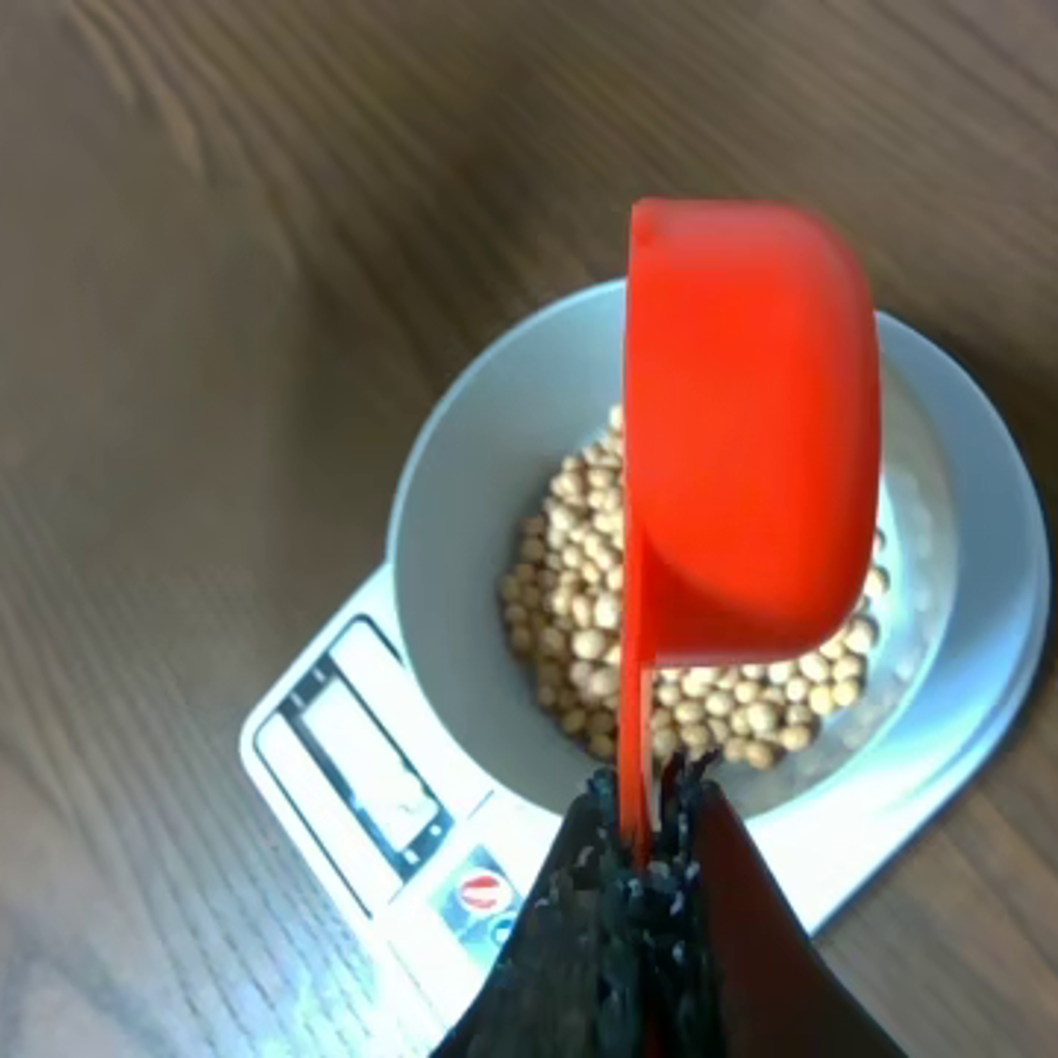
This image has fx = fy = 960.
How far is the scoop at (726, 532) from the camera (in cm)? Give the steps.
Actual span ≈ 2.6 cm
Edge pixels: (627, 531), (871, 534)
Span in pixels = √((871 − 627)² + (534 − 531)²) = 244 px
Depth = focal length × actual span / span in pixels = 960 × 2.6 / 244 = 10.2 cm
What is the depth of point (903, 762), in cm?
21.6
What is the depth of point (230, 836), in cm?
29.8
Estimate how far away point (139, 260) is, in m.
0.376
